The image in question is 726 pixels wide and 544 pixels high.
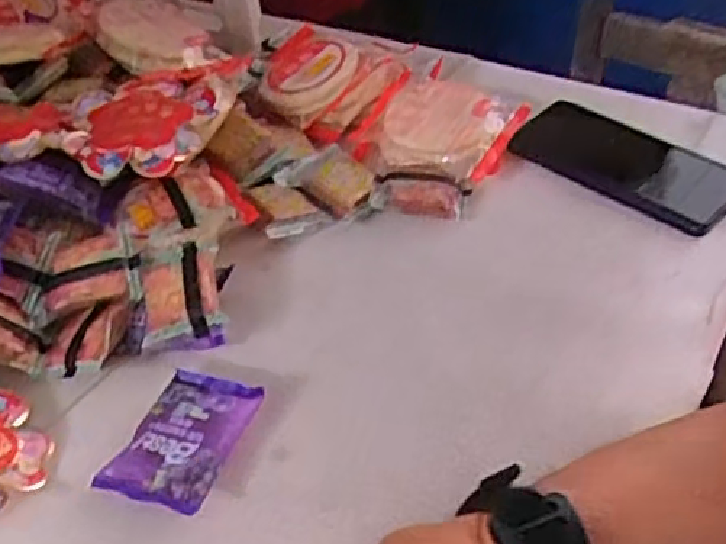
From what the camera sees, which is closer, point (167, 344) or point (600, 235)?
point (167, 344)

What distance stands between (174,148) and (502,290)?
221 millimetres

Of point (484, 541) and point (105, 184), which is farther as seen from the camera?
point (105, 184)

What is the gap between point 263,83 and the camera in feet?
2.09

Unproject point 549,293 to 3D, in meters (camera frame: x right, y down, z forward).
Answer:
(0.117, 0.014, 0.517)

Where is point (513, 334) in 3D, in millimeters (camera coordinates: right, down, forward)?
(90, 37, 493)

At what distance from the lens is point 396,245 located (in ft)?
1.82

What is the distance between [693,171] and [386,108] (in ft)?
0.73

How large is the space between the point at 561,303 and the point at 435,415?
0.12 meters

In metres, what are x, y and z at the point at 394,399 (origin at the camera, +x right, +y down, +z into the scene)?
(0.018, 0.072, 0.466)

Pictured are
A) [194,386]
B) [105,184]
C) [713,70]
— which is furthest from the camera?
[713,70]

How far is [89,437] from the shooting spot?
459 millimetres

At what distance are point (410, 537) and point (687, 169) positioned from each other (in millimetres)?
367

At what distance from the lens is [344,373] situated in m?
0.48

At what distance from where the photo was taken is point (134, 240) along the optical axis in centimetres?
51.8

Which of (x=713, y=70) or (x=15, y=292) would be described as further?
(x=713, y=70)

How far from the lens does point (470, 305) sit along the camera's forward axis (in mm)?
512

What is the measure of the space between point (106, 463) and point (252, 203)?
0.20m

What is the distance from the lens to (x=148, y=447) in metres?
0.43

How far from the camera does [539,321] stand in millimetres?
502

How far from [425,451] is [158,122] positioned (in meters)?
0.27

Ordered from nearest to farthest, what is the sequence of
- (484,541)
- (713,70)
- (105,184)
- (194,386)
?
1. (484,541)
2. (194,386)
3. (105,184)
4. (713,70)

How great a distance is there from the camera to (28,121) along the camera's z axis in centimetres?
54.2
